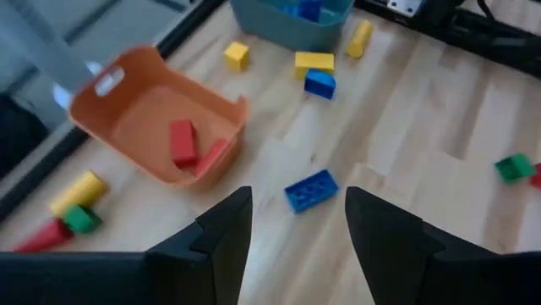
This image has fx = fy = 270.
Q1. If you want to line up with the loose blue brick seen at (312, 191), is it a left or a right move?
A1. Right.

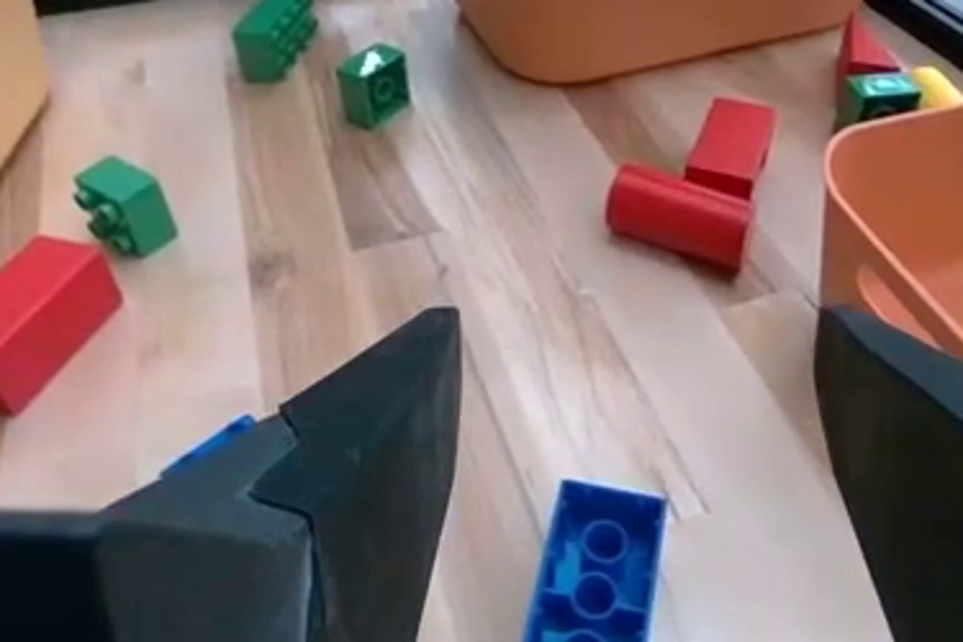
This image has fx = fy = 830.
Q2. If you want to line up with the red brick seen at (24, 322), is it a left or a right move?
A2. Left.

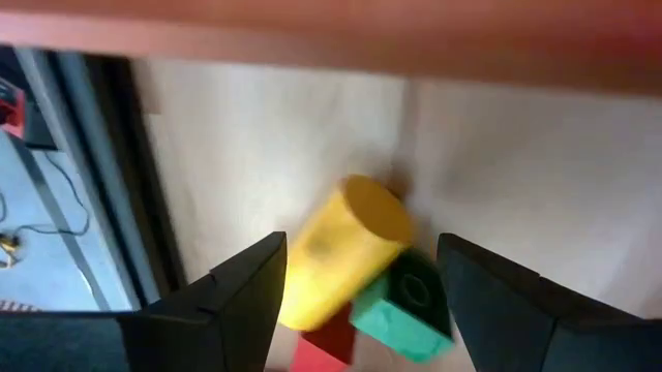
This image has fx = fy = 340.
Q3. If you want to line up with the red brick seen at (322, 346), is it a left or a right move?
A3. Left.

